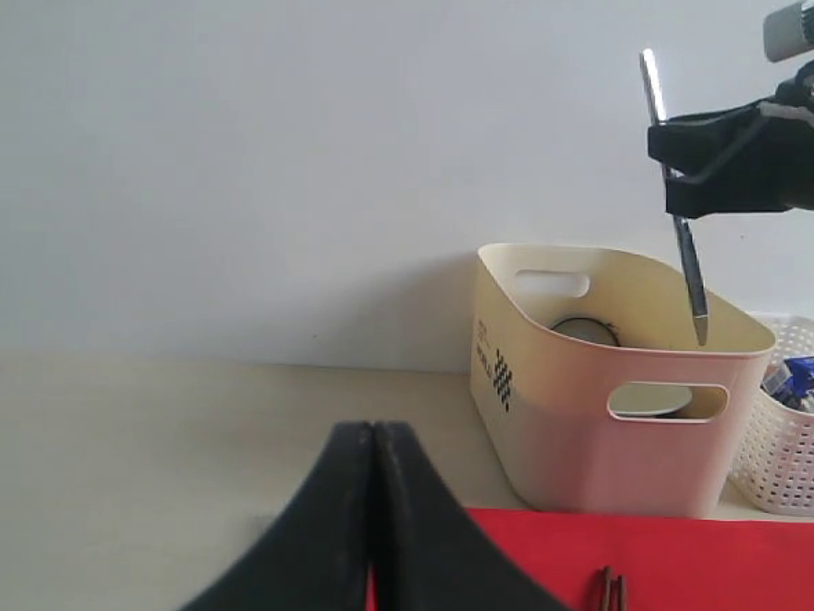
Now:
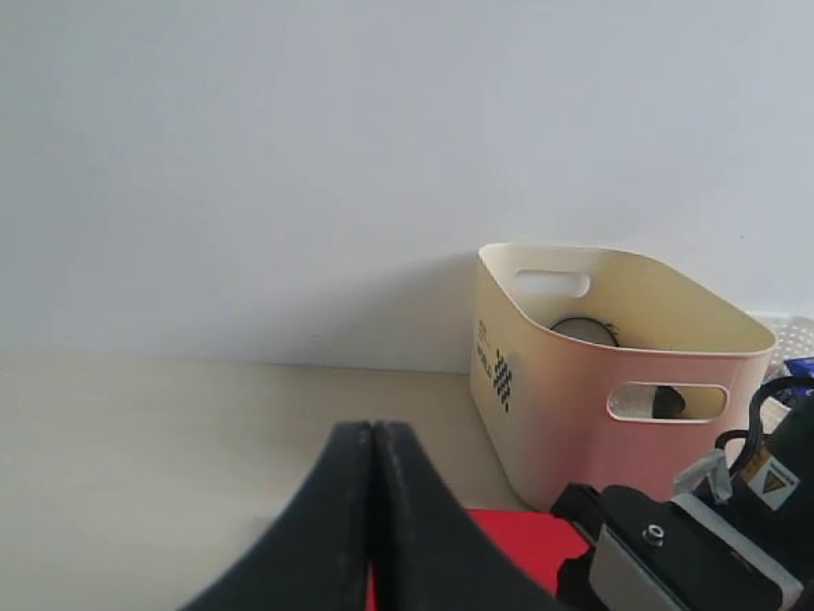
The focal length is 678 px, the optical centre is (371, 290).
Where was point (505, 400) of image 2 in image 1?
[505, 399]
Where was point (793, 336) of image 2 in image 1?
[793, 336]
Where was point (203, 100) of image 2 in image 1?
[203, 99]
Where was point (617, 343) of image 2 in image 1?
[618, 343]
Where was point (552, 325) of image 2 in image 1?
[552, 325]
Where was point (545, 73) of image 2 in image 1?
[545, 73]
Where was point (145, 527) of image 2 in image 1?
[144, 527]
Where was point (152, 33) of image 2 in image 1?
[151, 33]
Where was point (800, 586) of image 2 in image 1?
moved
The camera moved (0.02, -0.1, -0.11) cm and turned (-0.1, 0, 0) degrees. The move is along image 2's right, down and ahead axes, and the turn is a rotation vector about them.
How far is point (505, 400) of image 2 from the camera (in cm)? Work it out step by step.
In image 1: (505, 399)
Lens distortion: small
Without the rotation = (505, 399) rotated by (0.1, 0, 0) degrees = (505, 398)
Shift in y = 398 - 400 = -2 px, too small to triangulate
Estimated depth ≈ 52.6 cm
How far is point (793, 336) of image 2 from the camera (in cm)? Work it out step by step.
In image 1: (793, 336)
Lens distortion: small
Without the rotation = (793, 336) rotated by (0.1, 0, 0) degrees = (793, 335)
Shift in y = 335 - 336 = -1 px, too small to triangulate
Estimated depth ≈ 67.4 cm
